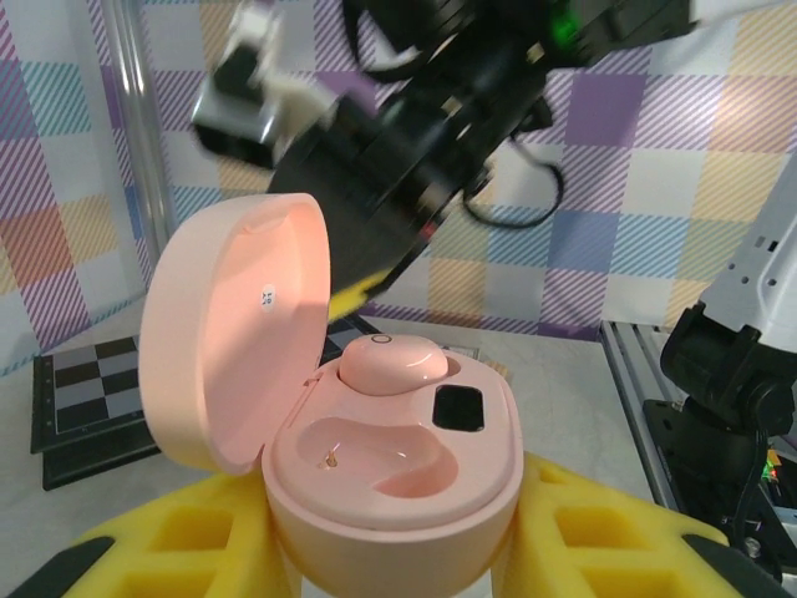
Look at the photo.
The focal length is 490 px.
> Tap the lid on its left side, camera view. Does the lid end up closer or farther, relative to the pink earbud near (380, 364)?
closer
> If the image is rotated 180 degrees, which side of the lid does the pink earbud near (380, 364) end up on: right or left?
left
